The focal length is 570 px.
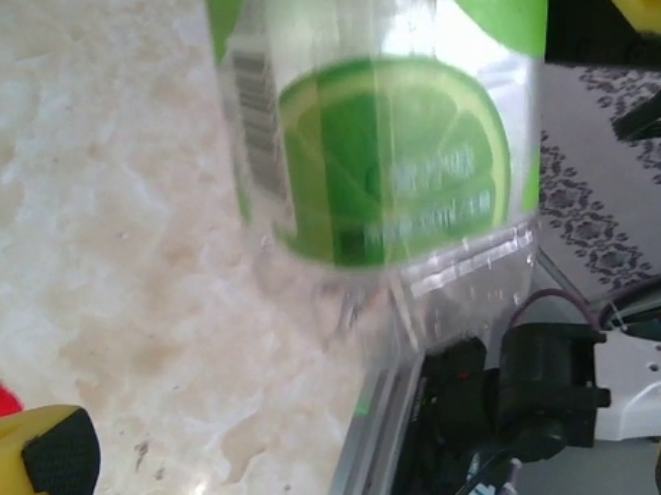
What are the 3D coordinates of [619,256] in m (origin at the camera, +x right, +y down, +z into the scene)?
(0.371, 0.012, 0.698)

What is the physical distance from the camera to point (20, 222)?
324 millimetres

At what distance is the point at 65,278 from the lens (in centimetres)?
32.9

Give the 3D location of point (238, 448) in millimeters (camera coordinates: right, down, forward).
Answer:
(-56, 124, 359)

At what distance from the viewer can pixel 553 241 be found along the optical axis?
0.714 m

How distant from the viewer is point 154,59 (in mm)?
427

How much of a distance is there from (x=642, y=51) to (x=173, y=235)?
310 mm

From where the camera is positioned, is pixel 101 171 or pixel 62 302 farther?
pixel 101 171

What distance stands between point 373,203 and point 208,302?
1.004ft

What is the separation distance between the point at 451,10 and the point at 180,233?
32.3 cm

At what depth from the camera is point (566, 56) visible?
15.2 cm

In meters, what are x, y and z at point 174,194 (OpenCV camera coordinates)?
(-0.106, -0.036, 0.395)

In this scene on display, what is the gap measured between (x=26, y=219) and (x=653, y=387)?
0.395 m

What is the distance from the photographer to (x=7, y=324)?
0.302 m

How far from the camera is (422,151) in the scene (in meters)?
0.094

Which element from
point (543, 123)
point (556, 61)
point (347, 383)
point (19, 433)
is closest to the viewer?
point (19, 433)

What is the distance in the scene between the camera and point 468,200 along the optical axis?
10.2 cm

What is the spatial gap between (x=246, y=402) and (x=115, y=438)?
0.086m

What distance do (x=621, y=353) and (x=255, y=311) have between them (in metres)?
0.257

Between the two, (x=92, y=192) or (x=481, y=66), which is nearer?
(x=481, y=66)

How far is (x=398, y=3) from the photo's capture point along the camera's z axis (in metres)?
0.084

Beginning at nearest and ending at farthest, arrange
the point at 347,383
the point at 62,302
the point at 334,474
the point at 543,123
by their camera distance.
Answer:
1. the point at 62,302
2. the point at 334,474
3. the point at 347,383
4. the point at 543,123

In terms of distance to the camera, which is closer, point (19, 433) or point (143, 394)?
point (19, 433)
